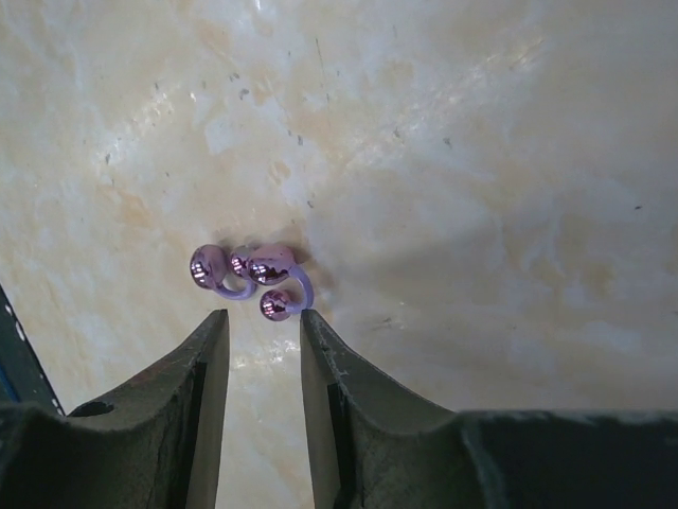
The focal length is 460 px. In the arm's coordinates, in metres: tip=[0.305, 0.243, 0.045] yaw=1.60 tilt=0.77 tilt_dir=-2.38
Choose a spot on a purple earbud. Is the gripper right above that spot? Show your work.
Purple earbud: at (274, 267)
Spot straight below the gripper: (302, 295)
Offset right in the image ≈ -0.008 m
Offset up in the image ≈ 0.011 m
Image right, in the arm's axes = (cos(yaw), sin(yaw)) = (cos(1.60), sin(1.60)) = (-0.029, 1.000)
Image up, in the arm's axes = (-sin(yaw), cos(yaw)) = (-1.000, -0.029)
Move = offset right × image right + offset up × image up = -0.008 × (-0.029, 1.000) + 0.011 × (-1.000, -0.029) = (-0.011, -0.008) m
Goal = tip + move = (0.305, 0.243) + (-0.011, -0.008) = (0.294, 0.235) m
Length of the move = √((-0.011)² + (-0.008)²) = 0.014 m
Lined up (within 0.02 m)? 0.014 < 0.02, so yes
